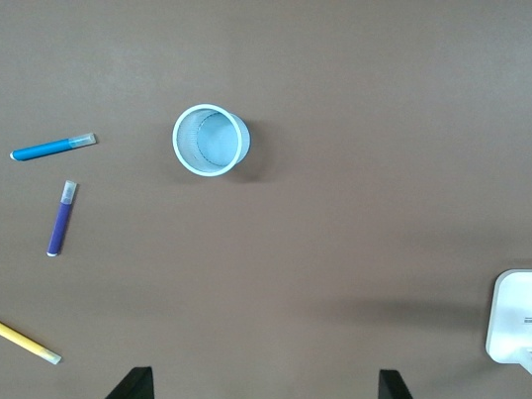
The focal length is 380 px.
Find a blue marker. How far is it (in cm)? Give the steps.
Position in the image: (61, 146)
Opposite edges: (11, 157), (95, 137)
Size in pixels = √((95 - 11)² + (157 - 137)²) = 86 px
True size ≈ 13.6 cm
Distance from the camera = focal length × true size / size in pixels = 380 × 13.6 / 86 = 60.1 cm
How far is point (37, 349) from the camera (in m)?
0.680
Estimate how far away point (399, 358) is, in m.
0.682
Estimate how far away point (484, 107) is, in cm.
56.6
